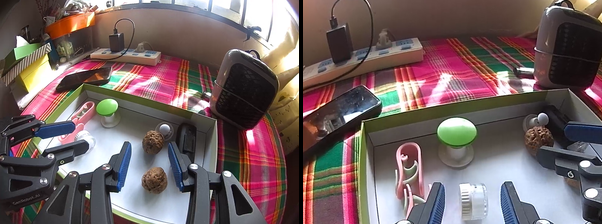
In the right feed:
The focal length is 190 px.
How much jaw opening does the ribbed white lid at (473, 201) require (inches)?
0.7

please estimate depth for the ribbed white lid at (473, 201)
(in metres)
0.125

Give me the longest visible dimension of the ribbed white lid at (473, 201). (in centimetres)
2.6

